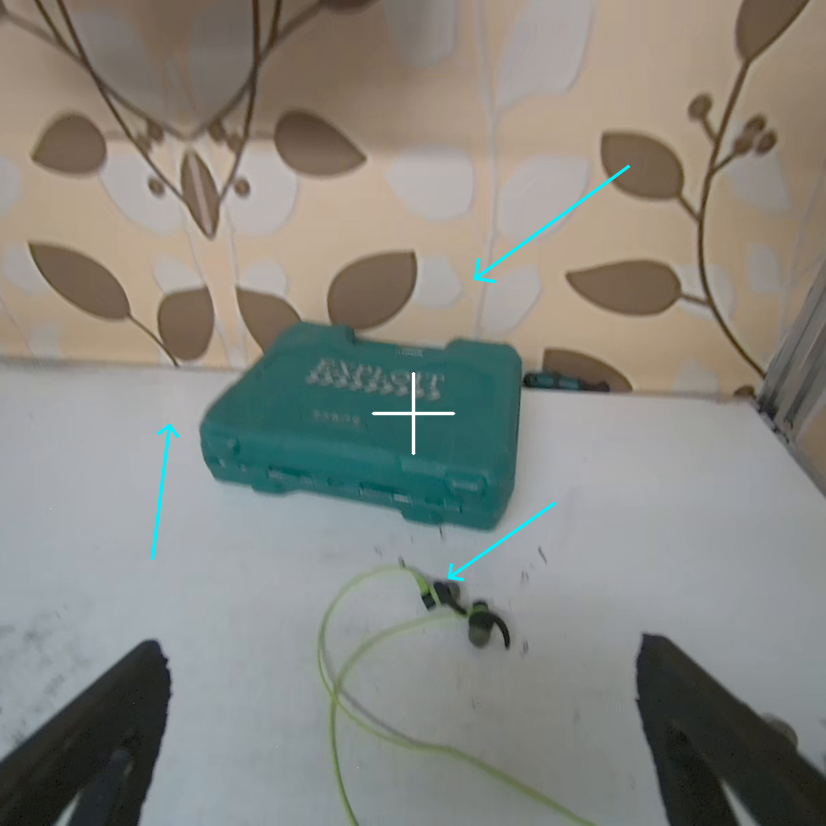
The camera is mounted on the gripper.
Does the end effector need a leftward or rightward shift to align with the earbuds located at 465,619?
Right.
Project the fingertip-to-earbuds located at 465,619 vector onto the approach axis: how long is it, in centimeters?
14.0 cm.
